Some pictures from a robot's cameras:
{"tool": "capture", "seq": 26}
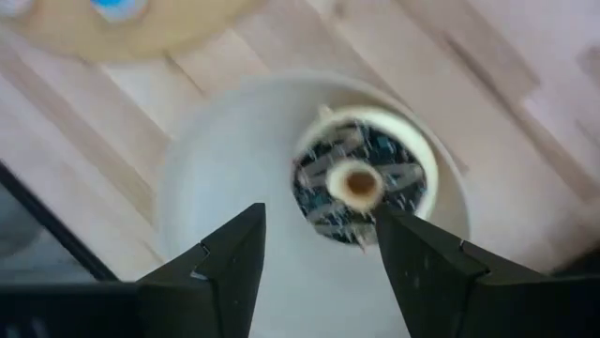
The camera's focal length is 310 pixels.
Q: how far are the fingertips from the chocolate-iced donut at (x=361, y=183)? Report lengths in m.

0.064 metres

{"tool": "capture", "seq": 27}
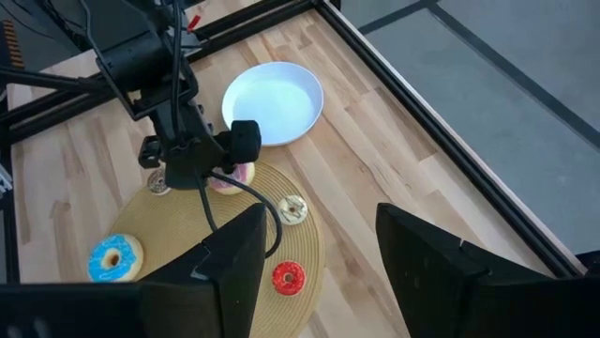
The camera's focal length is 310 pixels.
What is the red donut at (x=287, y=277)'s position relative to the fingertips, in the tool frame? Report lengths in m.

left: 0.028 metres, down: 0.252 metres, forward: 0.268 metres

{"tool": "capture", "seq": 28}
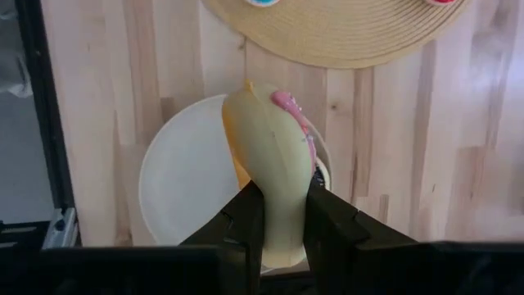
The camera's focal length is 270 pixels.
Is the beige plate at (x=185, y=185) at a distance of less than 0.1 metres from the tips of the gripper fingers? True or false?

false

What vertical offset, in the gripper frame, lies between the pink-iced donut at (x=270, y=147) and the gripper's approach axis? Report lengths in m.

up: 0.024 metres

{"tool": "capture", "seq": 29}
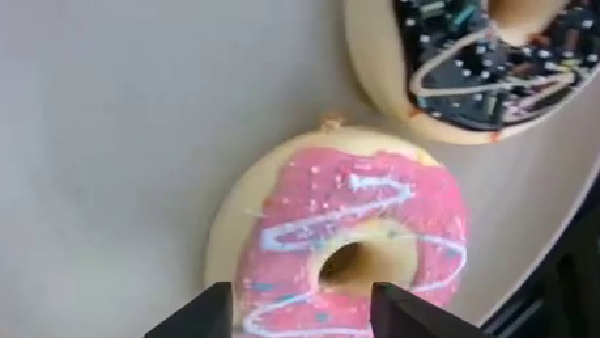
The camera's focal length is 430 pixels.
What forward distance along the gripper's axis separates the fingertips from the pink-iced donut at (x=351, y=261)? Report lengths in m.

0.030 metres

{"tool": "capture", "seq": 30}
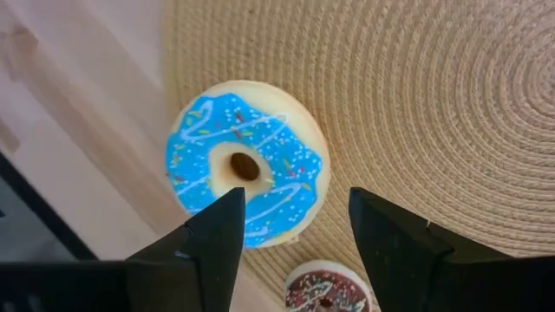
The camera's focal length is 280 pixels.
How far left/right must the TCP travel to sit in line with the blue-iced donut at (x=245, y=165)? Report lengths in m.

left: 0.026 metres

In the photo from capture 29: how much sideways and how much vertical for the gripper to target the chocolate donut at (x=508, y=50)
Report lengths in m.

right: 0.051 metres, up: 0.061 metres

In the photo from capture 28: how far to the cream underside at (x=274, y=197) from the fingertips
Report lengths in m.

0.020 metres

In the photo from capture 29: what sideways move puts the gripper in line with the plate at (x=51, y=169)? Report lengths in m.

left: 0.062 metres

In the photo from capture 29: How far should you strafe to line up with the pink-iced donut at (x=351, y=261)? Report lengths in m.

right: 0.015 metres

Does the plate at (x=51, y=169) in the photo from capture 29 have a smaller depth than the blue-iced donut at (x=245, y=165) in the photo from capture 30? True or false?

true

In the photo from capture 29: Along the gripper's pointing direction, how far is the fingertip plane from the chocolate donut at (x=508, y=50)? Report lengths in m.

0.023 metres

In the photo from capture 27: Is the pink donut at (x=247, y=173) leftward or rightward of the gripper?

left

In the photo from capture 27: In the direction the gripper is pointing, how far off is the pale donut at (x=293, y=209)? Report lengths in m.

0.339 metres

